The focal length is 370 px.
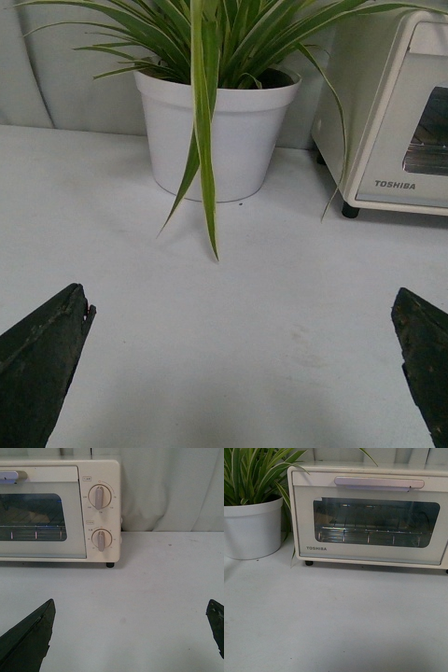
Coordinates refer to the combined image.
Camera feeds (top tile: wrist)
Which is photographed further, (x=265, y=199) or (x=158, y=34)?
(x=265, y=199)

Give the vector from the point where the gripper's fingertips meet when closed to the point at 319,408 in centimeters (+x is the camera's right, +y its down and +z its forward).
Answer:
(5.4, 9.1, 12.2)

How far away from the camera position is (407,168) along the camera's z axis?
1.214 feet

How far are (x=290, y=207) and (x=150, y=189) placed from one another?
163 mm

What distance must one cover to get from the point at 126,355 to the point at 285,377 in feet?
0.341

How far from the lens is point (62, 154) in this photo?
1.609 feet

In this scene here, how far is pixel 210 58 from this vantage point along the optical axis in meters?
0.295

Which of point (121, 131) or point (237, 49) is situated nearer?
point (237, 49)

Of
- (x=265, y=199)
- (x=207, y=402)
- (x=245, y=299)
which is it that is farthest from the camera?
(x=265, y=199)

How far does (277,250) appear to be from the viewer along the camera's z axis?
355 mm

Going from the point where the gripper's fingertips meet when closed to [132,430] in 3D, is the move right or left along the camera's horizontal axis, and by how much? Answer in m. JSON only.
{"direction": "left", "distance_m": 0.054}

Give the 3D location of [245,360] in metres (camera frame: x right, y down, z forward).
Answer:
(0.014, 0.091, 0.247)

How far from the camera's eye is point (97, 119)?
55.6 centimetres

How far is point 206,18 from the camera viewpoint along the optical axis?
32.1cm

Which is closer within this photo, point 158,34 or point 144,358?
point 144,358

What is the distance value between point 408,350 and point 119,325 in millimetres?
210

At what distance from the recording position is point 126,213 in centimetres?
38.5

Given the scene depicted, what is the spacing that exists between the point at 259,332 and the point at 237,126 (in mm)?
191

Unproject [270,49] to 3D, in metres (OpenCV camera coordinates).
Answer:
(0.046, -0.176, 0.381)

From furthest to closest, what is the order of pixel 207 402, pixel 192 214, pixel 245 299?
pixel 192 214, pixel 245 299, pixel 207 402

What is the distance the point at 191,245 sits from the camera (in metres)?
0.347

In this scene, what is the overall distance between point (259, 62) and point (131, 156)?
214 millimetres

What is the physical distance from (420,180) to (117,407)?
335 millimetres

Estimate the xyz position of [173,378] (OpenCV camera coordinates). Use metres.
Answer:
(-0.031, 0.097, 0.230)

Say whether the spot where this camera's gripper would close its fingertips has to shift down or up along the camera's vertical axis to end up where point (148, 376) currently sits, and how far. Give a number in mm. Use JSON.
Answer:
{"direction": "down", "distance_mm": 76}

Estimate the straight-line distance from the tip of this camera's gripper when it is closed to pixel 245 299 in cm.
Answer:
19.8

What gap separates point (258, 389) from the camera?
23.0 centimetres
